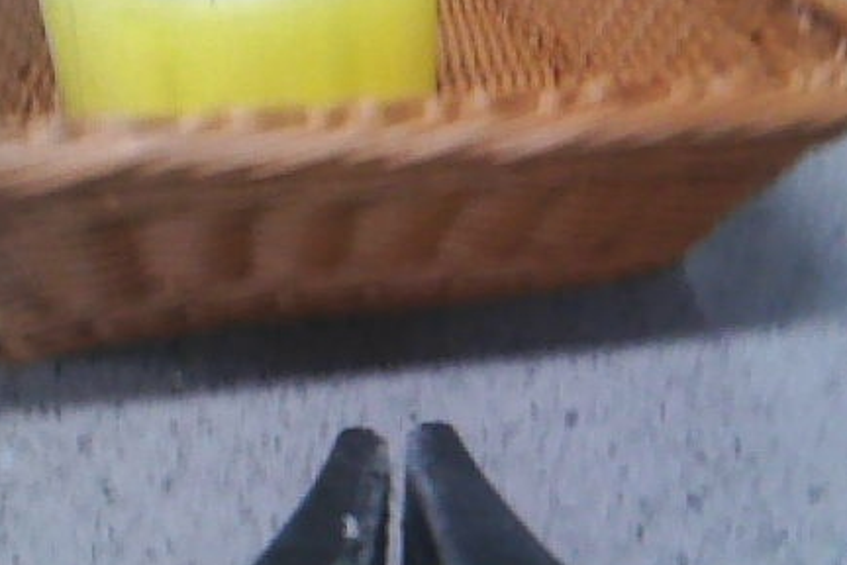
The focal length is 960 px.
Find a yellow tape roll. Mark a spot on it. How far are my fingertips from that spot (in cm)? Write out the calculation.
Where the fingertips would meet: at (388, 541), depth ≈ 11.6 cm
Yellow tape roll: at (238, 10), depth ≈ 22.2 cm
Ahead = object depth - fingertip depth = 22.2 - 11.6 = 10.6 cm
Right of the fingertips ≈ -3.5 cm
Down from the fingertips ≈ -9.2 cm
Total distance = √(ahead² + right² + down²) = √(10.6² + (-3.5)² + (-9.2)²) = 14.5 cm
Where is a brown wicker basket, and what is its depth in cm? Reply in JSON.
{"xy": [353, 210], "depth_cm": 18.2}
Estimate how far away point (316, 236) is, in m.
0.189
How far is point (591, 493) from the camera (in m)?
0.181
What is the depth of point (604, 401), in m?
0.201
